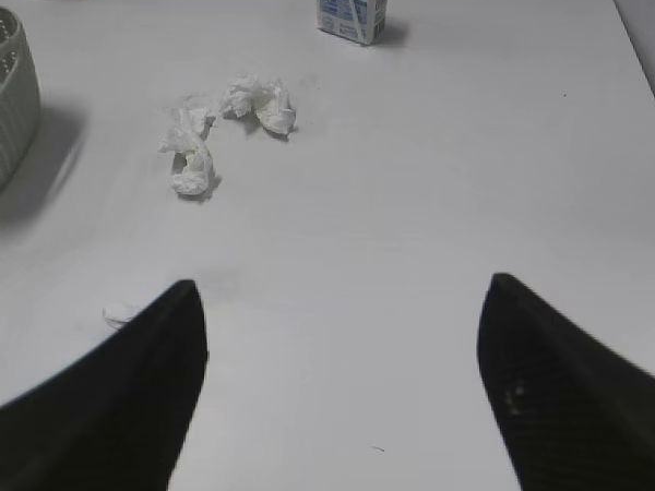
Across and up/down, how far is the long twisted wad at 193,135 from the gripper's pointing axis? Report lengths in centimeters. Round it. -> Left 12 cm, down 6 cm
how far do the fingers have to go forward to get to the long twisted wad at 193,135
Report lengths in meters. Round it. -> About 0.35 m
